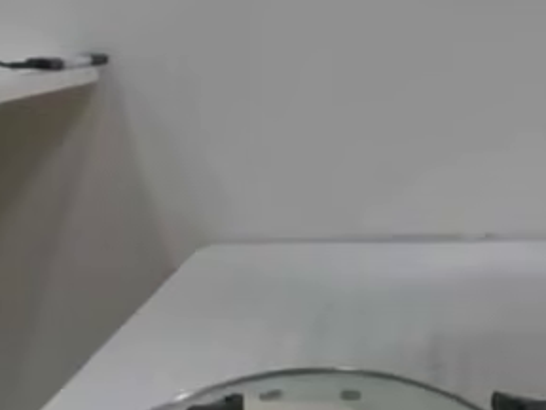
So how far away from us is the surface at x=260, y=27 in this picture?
Approximately 66.1 centimeters.

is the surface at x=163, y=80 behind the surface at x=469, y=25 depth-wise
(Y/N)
Y.

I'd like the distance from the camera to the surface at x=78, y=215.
Approximately 77.2 centimeters.

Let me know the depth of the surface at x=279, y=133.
Approximately 69.0 centimeters.

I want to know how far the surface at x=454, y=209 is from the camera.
Approximately 66.9 centimeters.

